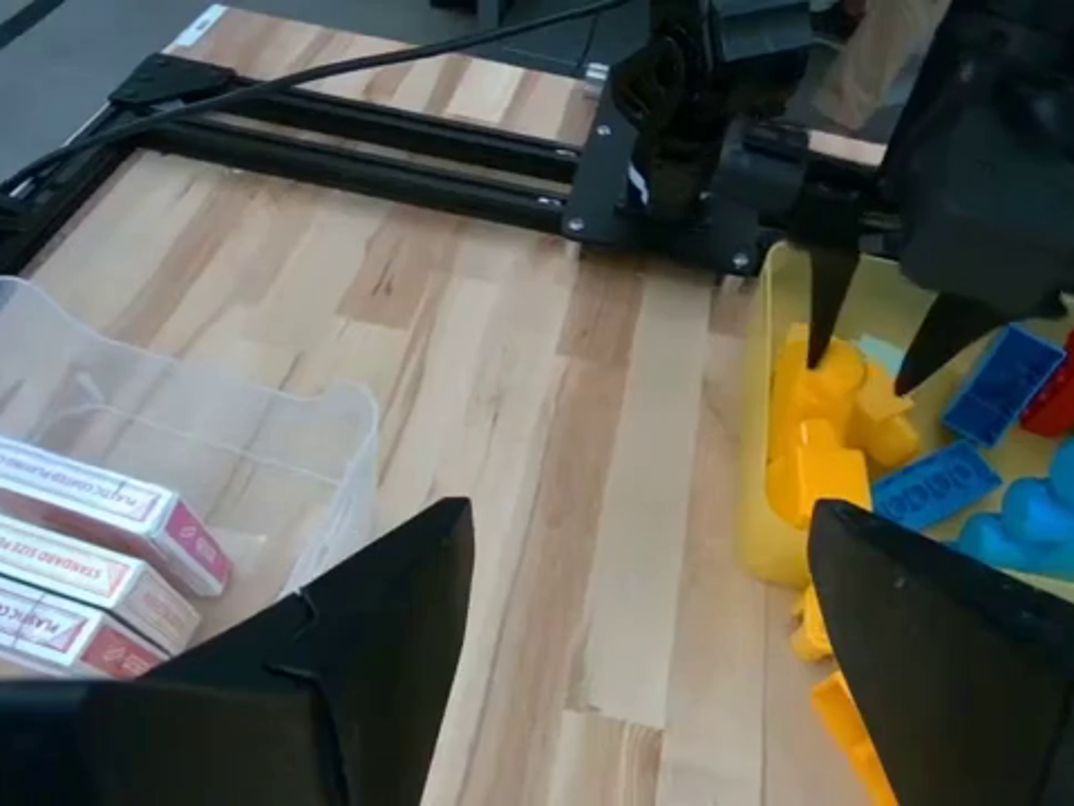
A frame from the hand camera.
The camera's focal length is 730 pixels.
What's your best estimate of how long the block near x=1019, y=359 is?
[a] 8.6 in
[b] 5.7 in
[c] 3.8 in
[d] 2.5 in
d

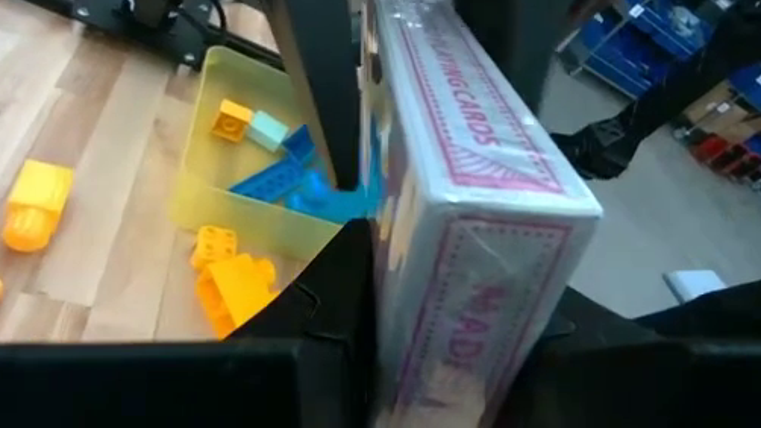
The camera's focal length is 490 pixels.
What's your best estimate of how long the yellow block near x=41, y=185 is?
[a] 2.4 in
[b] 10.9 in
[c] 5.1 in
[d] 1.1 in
a

